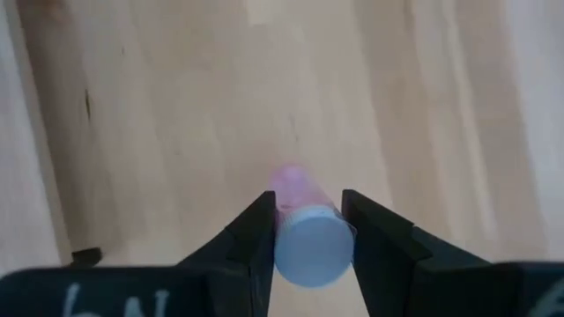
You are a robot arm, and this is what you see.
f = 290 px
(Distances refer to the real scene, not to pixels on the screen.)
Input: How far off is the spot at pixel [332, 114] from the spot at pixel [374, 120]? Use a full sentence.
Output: The 3D distance between the spot at pixel [374, 120] and the spot at pixel [332, 114] comes to 38 mm.
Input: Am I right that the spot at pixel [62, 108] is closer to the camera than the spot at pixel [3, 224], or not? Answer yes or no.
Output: No.
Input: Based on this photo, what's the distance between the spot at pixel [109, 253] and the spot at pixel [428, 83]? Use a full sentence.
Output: The spot at pixel [428, 83] lies at a distance from the spot at pixel [109, 253] of about 319 mm.
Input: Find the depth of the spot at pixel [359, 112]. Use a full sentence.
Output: Seen from the camera, the spot at pixel [359, 112] lies at a depth of 256 mm.
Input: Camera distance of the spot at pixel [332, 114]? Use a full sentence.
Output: The camera is separated from the spot at pixel [332, 114] by 254 mm.
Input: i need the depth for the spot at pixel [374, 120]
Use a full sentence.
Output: Relative to the camera, the spot at pixel [374, 120] sits at a depth of 257 mm.
